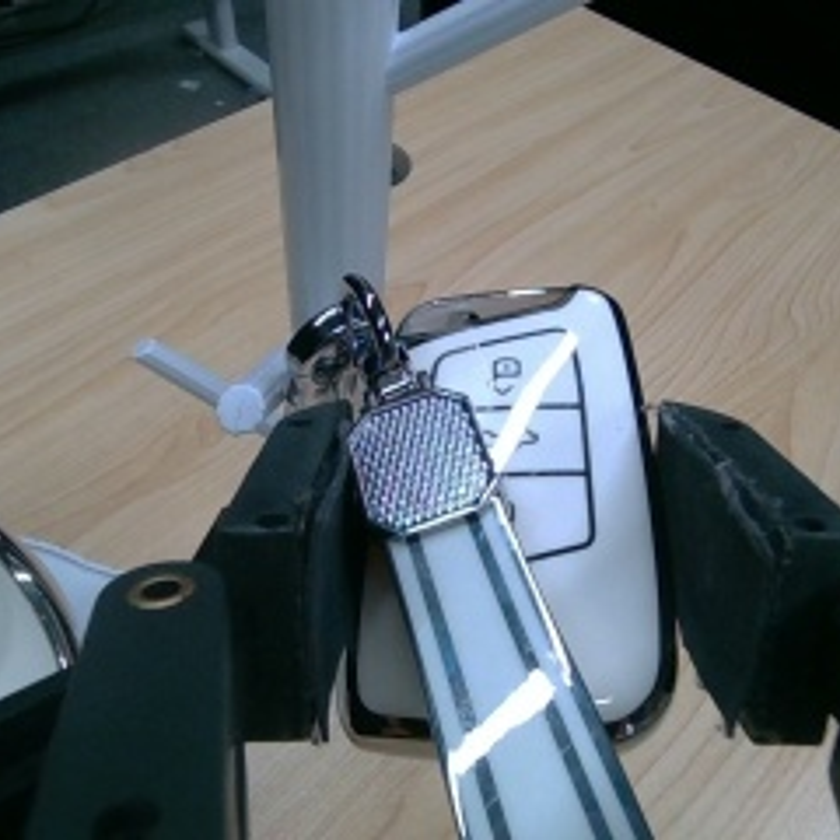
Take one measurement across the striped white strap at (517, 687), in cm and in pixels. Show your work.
True span ≈ 1.5 cm
Edge pixels: (430, 724), (573, 665)
Apparent span = √((573 - 430)² + (724 - 665)²) = 155 px
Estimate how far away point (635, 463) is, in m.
0.10
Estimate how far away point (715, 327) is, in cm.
35.9
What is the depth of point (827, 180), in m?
0.44
